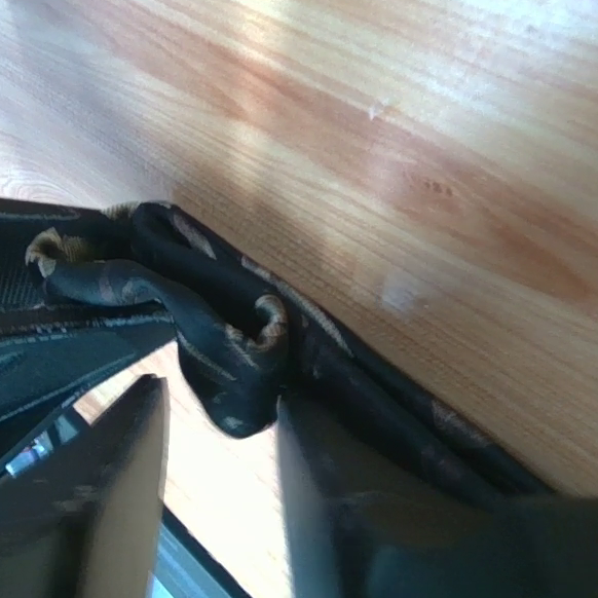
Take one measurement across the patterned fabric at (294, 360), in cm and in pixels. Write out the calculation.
True span ≈ 3.3 cm
Endpoints: (237, 437), (328, 316)
Span in the image = sqrt((328 - 237)^2 + (437 - 316)^2) = 151 px
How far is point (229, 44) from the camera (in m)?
0.11
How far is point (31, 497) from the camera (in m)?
0.08
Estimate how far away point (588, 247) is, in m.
0.08
